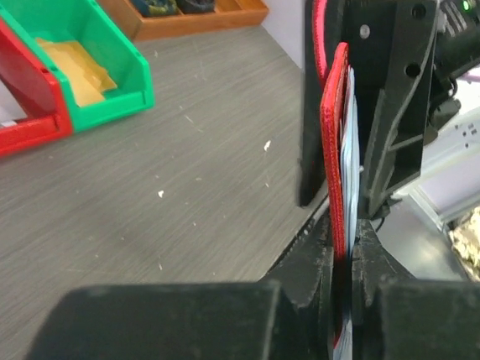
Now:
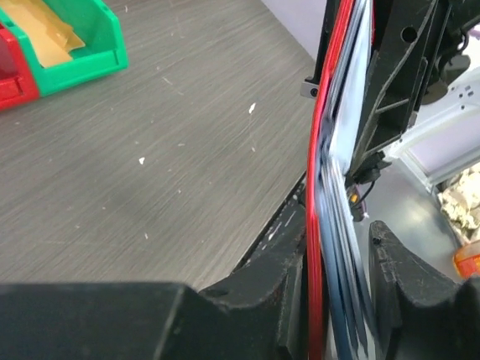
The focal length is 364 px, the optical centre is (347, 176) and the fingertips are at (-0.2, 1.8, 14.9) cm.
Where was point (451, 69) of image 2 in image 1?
[440, 114]
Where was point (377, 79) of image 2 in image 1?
[386, 116]
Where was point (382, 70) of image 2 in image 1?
[390, 108]
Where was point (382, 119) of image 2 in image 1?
[398, 157]
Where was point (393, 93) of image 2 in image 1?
[404, 130]
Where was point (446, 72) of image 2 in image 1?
[435, 117]
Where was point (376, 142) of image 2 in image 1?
[395, 180]
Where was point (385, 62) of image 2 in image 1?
[392, 99]
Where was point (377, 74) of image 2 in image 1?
[385, 111]
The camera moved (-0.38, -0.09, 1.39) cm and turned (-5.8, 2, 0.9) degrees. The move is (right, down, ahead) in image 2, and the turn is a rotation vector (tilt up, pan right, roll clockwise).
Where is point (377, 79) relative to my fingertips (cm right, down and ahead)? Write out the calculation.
Match in image 1: (386, 116)
Lens distortion: small
With the camera's turn undone = (386, 116) rotated by (5.8, -2, -0.9) degrees = (373, 77)
Shift in x = 373 - 377 = -4 px, too small to triangulate
Estimated depth ~ 18.3 cm
Right of the camera = (x - centre x) * depth / focal length = (377 - 347) * 18.3 / 364 = 1.5 cm
Down from the camera = (y - centre y) * depth / focal length = (79 - 176) * 18.3 / 364 = -4.9 cm
From the fingertips = (right, down, depth) - fingertips = (1.5, -4.9, 18.3) - (-0.2, 1.8, 14.9) = (1.7, -6.7, 3.4) cm
If I closed now, would that point be between the fingertips? no
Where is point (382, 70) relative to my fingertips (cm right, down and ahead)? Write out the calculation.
Match in image 1: (390, 108)
Lens distortion: small
With the camera's turn undone = (390, 108) rotated by (5.8, -2, -0.9) degrees = (377, 69)
Shift in x = 377 - 382 = -5 px, too small to triangulate
Estimated depth ~ 18.4 cm
Right of the camera = (x - centre x) * depth / focal length = (382 - 347) * 18.4 / 364 = 1.8 cm
Down from the camera = (y - centre y) * depth / focal length = (70 - 176) * 18.4 / 364 = -5.4 cm
From the fingertips = (right, down, depth) - fingertips = (1.8, -5.4, 18.4) - (-0.2, 1.8, 14.9) = (2.0, -7.2, 3.5) cm
If I closed now, would that point be between the fingertips? no
